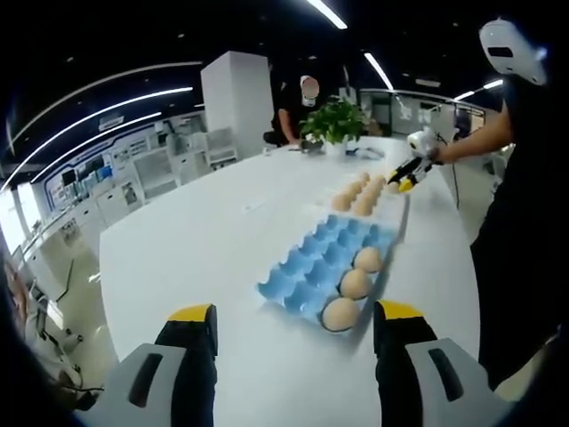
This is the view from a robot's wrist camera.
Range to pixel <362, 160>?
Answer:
89.9 cm
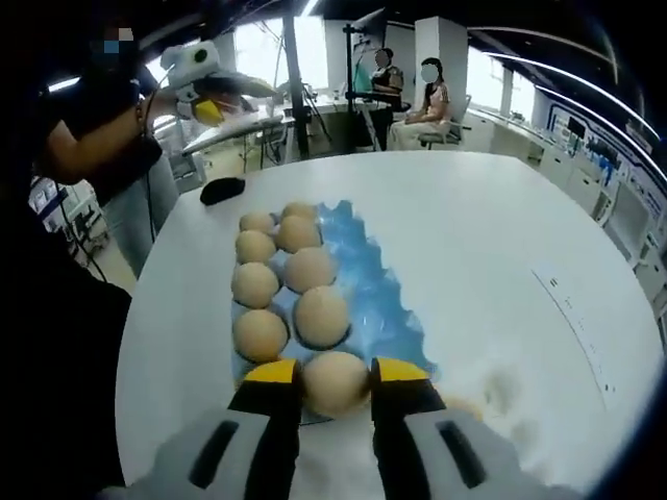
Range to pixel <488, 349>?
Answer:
15.8 cm
